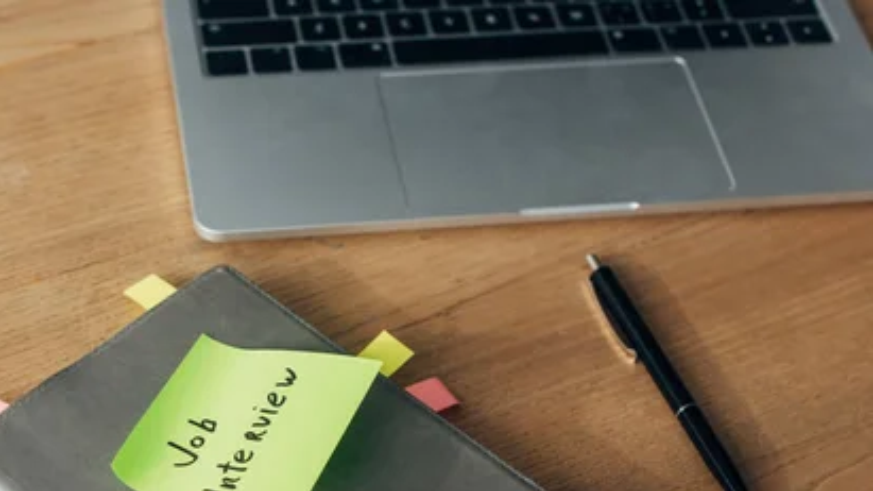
Which is further into the scene, the laptop key near <500, 47> or the green sticky note? Format: JSON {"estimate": "laptop key"}
depth of the pen clip
Measure in cm. Format: JSON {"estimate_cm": 74.6}
what is distance of the pen to the camera
Measure in cm. Format: JSON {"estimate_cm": 72.0}
How far is the pen clip near <610, 326> from the green sticky note near <243, 428> in cm? Format: JSON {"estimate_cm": 15.9}
